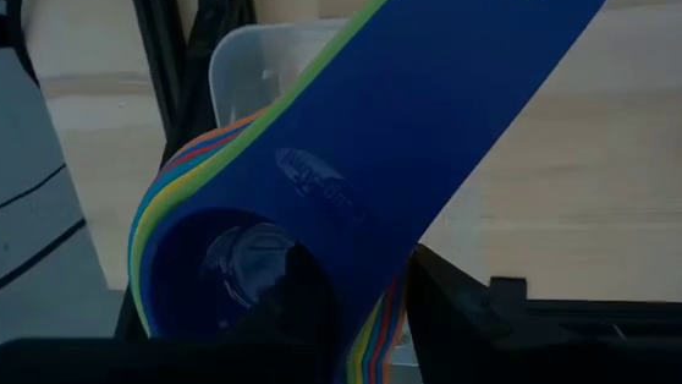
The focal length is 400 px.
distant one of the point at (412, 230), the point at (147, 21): The point at (147, 21)
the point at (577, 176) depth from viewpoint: 10.7 inches
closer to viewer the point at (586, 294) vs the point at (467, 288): The point at (467, 288)
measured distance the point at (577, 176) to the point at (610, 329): 4.9 inches
